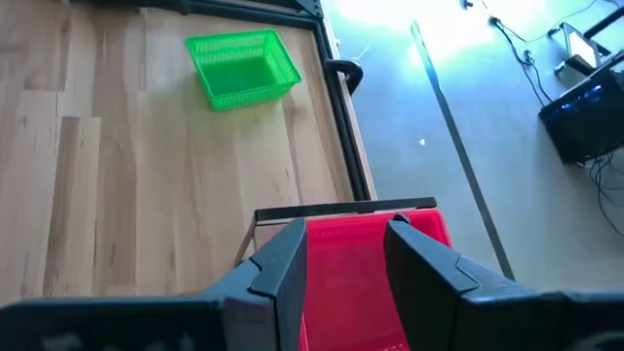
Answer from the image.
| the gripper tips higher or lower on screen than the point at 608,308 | Higher. |
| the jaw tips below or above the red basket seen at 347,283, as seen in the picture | Above. |
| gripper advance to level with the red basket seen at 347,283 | 16.2cm. |
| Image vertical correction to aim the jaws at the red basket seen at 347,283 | Down. |
